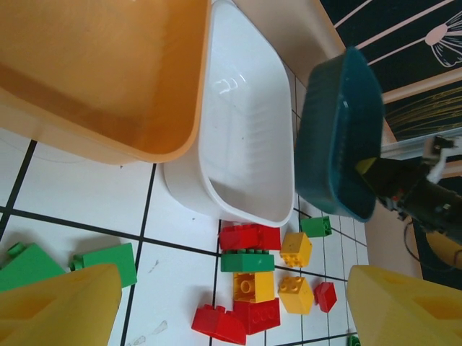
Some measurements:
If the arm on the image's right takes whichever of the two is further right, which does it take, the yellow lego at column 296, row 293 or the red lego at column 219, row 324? the yellow lego
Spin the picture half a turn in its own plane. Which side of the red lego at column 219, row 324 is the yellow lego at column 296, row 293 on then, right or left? left
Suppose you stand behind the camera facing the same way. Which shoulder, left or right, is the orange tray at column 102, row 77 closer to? left
